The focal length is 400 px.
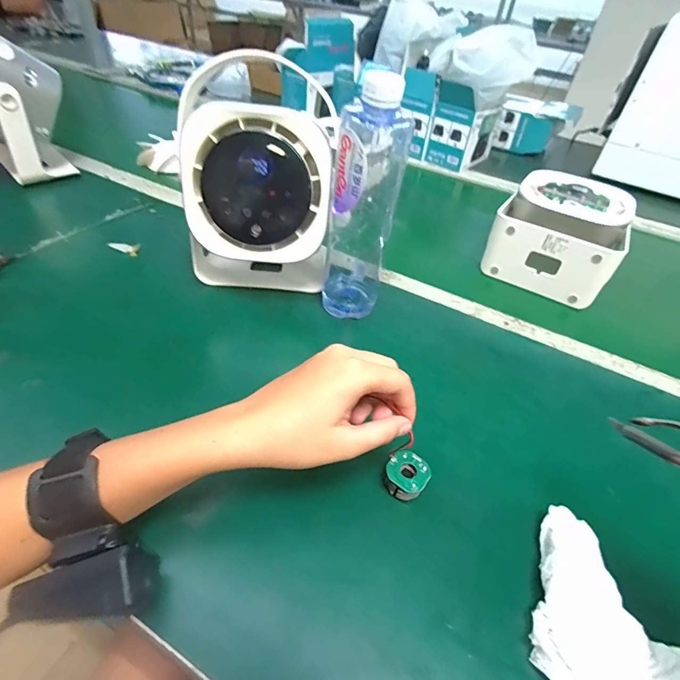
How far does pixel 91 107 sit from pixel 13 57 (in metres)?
0.746

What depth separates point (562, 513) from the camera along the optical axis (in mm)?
285

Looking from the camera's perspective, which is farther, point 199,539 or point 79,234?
point 79,234

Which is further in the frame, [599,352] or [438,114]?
[438,114]

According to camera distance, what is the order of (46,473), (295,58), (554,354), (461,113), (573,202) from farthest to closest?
(295,58) → (461,113) → (573,202) → (554,354) → (46,473)

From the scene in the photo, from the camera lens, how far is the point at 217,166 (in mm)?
381

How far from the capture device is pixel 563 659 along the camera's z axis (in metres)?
0.228

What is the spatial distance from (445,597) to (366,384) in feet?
0.483

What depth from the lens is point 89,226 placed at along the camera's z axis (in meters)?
0.546

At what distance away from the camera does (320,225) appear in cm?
41.3

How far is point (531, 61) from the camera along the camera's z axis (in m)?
0.715

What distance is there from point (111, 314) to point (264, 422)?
12.48 inches

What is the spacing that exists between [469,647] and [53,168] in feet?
2.632

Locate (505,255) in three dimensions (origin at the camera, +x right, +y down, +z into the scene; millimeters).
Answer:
(218, -112, 530)

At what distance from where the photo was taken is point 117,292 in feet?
1.545

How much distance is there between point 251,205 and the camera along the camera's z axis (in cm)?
39.3

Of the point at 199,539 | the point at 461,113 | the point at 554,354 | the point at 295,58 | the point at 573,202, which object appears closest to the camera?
the point at 199,539

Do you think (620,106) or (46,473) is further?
(620,106)

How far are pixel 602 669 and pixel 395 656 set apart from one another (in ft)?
0.366

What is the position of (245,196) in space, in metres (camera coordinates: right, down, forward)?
(-0.092, -0.139, 0.390)

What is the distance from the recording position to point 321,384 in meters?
0.239

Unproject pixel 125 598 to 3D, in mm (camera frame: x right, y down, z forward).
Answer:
(-110, 133, 207)

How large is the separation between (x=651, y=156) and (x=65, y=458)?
1.039 metres
